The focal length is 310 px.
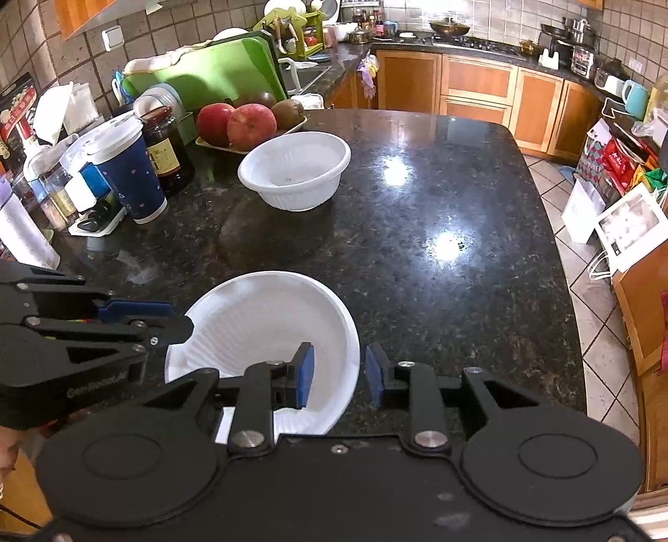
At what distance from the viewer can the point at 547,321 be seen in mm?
239

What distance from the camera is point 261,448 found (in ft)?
0.173

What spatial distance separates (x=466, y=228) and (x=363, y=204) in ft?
0.403

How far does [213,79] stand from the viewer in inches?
21.11

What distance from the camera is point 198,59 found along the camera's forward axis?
479 mm

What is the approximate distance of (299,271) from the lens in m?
0.302

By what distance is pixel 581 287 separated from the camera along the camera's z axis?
1.357 m

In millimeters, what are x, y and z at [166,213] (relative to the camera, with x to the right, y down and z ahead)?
(-252, -88, 395)

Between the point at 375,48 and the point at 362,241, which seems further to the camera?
the point at 375,48

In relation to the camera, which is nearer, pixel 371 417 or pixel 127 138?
pixel 371 417

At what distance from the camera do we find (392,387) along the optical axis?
0.302 ft

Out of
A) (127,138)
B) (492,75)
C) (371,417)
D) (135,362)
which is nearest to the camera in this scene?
(135,362)

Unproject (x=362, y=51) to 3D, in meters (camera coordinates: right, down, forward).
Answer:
(0.139, -1.460, 1.652)

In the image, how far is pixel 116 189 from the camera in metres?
0.331

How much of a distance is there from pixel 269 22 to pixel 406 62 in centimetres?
108.5

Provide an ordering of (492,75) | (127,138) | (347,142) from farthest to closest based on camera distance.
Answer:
1. (492,75)
2. (347,142)
3. (127,138)

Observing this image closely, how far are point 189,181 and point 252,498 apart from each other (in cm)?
49.5

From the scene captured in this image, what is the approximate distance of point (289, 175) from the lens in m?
0.389

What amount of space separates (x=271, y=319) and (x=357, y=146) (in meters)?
0.349

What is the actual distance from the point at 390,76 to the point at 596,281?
2033mm

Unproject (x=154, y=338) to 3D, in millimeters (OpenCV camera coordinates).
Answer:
(-97, 33, 139)

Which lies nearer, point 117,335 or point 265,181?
point 117,335

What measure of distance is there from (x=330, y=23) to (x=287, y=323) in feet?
8.782
